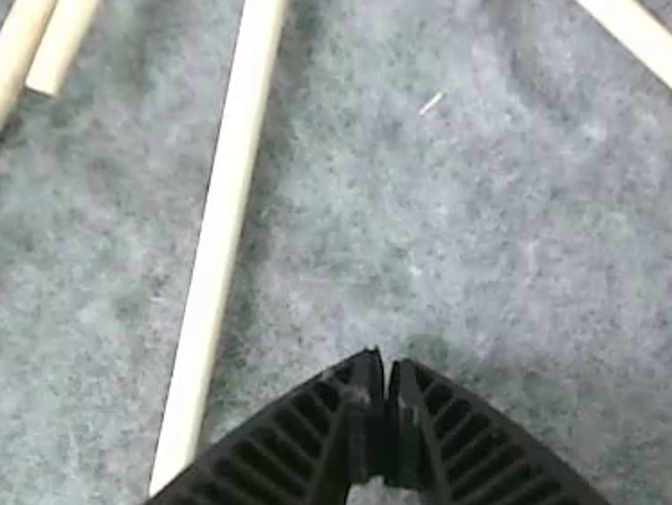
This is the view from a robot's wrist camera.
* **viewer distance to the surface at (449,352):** 12.9 cm
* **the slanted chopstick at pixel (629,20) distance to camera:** 12.0 cm
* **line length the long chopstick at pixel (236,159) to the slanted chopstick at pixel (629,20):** 6.3 cm
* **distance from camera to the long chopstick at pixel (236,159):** 12.5 cm
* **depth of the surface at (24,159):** 13.2 cm
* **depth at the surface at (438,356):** 12.9 cm
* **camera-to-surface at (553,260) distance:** 12.6 cm
